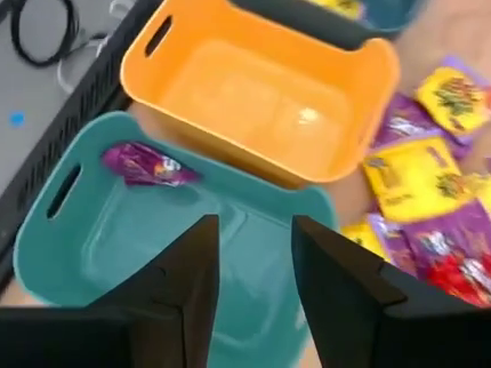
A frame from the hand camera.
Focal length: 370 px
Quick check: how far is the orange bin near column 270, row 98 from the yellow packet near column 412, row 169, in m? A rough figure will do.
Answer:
0.15
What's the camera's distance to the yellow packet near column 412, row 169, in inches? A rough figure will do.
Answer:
13
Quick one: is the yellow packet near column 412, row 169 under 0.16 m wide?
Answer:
Yes.
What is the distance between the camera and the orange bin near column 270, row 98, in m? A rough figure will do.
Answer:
0.37
